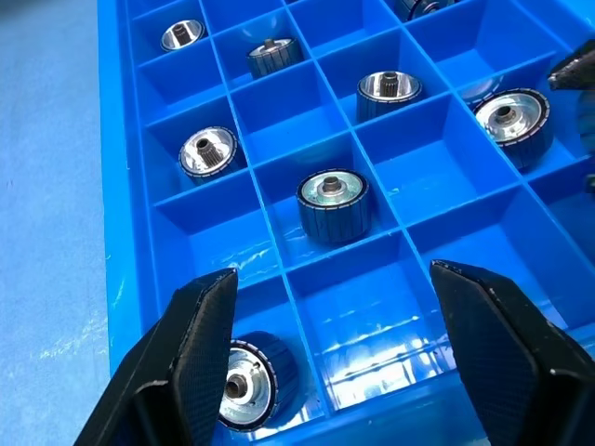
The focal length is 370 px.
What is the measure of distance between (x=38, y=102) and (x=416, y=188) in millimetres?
309

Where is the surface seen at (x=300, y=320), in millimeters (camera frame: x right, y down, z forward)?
(1, 35, 136)

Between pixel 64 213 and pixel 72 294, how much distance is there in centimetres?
6.1

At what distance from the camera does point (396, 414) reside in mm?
102

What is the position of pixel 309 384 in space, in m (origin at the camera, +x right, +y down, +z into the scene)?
(0.005, 0.067, 0.155)

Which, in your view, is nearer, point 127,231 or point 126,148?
point 127,231

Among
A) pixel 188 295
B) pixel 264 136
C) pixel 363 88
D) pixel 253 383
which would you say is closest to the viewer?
pixel 188 295

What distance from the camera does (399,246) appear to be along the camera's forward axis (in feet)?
0.513

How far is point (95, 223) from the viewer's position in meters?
0.229

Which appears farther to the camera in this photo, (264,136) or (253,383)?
(264,136)

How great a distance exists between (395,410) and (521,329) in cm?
5.0

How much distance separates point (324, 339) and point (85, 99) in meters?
0.268

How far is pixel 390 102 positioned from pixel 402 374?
128 millimetres

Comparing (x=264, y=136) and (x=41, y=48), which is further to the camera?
(x=41, y=48)

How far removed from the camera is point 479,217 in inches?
6.23

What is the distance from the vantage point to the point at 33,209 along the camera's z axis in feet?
0.807

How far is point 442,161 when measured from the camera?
0.193 meters

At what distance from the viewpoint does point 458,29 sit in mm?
209

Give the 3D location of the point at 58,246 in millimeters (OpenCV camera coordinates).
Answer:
(-149, 13, 227)

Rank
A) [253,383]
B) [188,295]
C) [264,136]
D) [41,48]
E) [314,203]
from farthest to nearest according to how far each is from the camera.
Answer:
1. [41,48]
2. [264,136]
3. [314,203]
4. [253,383]
5. [188,295]

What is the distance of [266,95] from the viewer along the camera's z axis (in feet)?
0.687

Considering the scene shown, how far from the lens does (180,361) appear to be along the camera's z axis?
0.215 feet

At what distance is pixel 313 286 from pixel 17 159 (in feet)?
0.839
